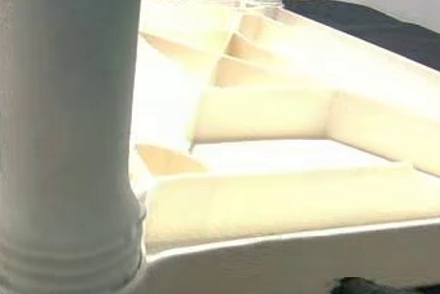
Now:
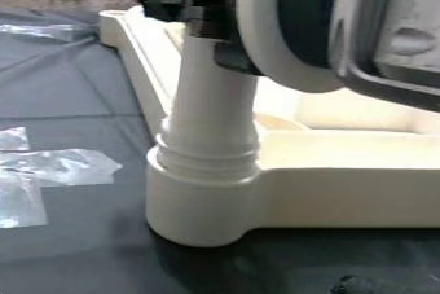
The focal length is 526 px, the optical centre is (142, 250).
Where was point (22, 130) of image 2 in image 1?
out of view
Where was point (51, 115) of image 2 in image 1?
out of view
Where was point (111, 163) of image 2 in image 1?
out of view
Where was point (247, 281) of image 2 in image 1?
out of view
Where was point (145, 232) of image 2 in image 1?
out of view
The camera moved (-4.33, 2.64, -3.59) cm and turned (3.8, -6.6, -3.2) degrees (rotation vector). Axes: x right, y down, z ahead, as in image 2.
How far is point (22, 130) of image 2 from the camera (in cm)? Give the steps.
Match in image 1: out of view, so can't triangulate
Estimated depth: about 38.8 cm
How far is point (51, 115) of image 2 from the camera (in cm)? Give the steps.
Match in image 1: out of view, so can't triangulate
Estimated depth: about 42.0 cm
